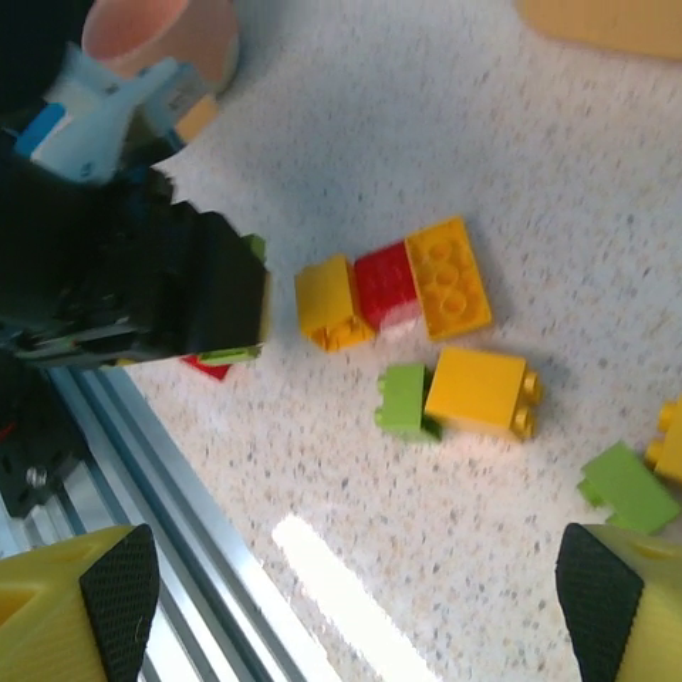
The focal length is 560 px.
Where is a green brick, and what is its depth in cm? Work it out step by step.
Position in the image: (617, 482)
Edges: (611, 508), (651, 473)
Apparent span = sqrt((651 - 611)**2 + (508 - 473)**2) = 53 px
Real span ~ 1.9 cm
Distance = focal length * real span / apparent span = 560 * 1.9 / 53 = 20.1 cm
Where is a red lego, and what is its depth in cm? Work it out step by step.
Position in the image: (385, 290)
Edges: (376, 252), (394, 324)
Apparent span = sqrt((394 - 376)**2 + (324 - 252)**2) = 74 px
Real span ~ 4.1 cm
Distance = focal length * real span / apparent span = 560 * 4.1 / 74 = 31.0 cm
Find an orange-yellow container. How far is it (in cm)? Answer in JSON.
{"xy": [674, 29], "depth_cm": 25.5}
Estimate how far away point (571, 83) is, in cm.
31.0
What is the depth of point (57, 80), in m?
0.10
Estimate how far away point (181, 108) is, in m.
0.23
